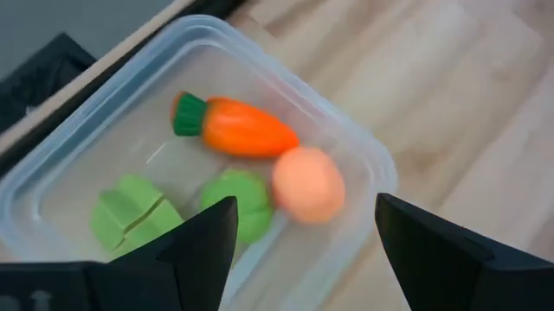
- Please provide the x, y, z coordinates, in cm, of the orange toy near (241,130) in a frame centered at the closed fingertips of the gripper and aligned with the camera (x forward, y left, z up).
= 7.9, 3.6, 3.8
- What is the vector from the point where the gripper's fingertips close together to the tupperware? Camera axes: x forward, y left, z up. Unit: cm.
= 11.2, 14.1, 3.3
